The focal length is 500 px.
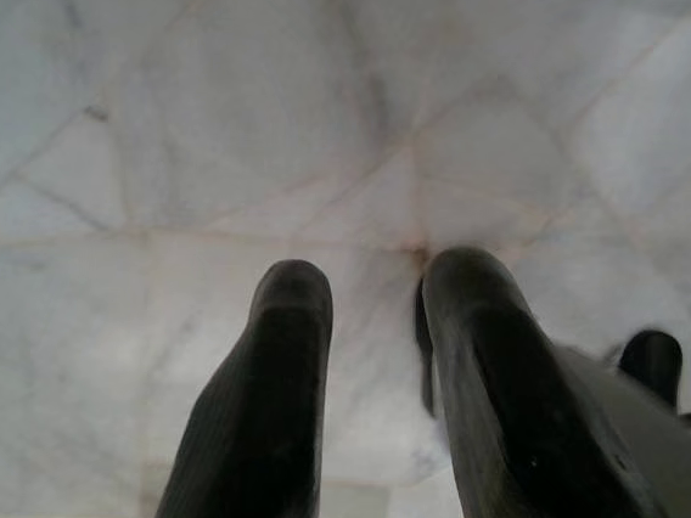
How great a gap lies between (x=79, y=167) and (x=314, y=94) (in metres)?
0.328

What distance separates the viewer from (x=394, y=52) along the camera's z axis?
2.038 feet

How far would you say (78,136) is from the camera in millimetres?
654

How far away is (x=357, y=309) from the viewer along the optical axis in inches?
25.37

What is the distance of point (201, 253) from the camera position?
654 millimetres

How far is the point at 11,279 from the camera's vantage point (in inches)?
26.57

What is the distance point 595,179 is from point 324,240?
351 mm

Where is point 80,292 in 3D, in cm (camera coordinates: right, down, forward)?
(-35.9, 4.6, 66.9)

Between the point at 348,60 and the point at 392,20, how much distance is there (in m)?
0.074

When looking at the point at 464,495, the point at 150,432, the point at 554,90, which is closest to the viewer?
the point at 464,495

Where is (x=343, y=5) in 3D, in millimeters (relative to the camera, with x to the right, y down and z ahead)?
(-2, -320, 621)

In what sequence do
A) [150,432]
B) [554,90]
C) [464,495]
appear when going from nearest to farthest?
[464,495], [554,90], [150,432]

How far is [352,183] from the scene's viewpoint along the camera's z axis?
24.97 inches

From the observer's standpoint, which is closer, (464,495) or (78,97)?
(464,495)

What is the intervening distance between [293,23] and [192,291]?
0.370m

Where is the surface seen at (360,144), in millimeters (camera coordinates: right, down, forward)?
(20, -146, 631)

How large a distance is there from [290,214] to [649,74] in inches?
18.98

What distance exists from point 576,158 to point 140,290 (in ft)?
1.938

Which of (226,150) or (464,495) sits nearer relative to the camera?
(464,495)

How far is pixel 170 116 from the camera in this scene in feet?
2.112

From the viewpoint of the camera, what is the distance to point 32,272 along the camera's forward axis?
0.672 meters

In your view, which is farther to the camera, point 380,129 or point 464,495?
point 380,129

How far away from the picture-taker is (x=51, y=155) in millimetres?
658
